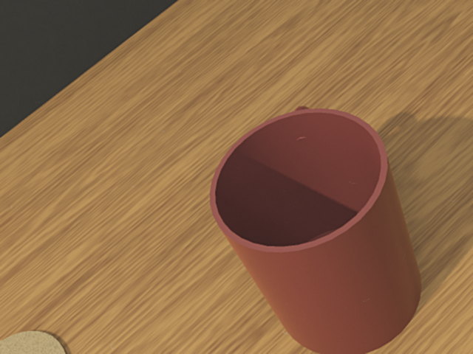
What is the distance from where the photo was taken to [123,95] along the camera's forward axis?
60.8 centimetres

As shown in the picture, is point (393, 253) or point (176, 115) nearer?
point (393, 253)

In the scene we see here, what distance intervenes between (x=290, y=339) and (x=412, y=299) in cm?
7.7

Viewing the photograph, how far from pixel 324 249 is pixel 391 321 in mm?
90

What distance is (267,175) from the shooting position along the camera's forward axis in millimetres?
365

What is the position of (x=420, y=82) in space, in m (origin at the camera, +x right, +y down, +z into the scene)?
(0.139, -0.071, 0.479)

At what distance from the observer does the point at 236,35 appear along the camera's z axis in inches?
23.85

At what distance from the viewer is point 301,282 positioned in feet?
0.995

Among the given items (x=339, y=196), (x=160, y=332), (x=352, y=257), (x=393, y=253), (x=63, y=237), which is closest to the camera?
(x=352, y=257)

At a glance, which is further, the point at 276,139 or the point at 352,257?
the point at 276,139

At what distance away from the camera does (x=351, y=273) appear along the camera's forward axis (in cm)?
30.3

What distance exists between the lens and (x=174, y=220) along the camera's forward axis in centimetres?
47.9

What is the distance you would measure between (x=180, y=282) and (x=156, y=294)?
0.062ft

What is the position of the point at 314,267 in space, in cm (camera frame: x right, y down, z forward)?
(3.6, 4.2, 29.3)

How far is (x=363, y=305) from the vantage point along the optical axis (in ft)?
1.064

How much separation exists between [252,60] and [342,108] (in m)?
0.117

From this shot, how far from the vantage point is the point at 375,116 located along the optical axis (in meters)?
0.474
